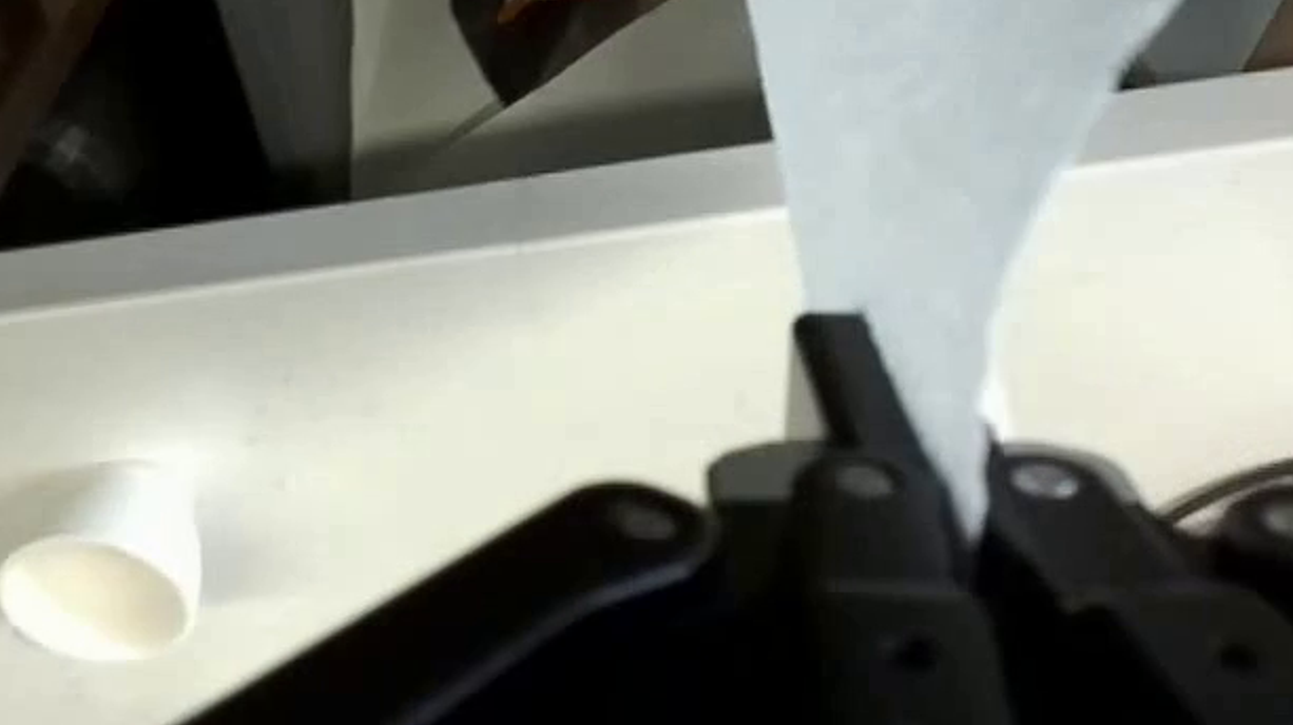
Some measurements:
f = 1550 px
Would the paper cup make it through a 12 cm-wide passage? Answer in JSON.
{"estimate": true}
How far off is the paper cup from whoever took this picture in centimeters? Round it. Answer in JSON.
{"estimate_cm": 52}
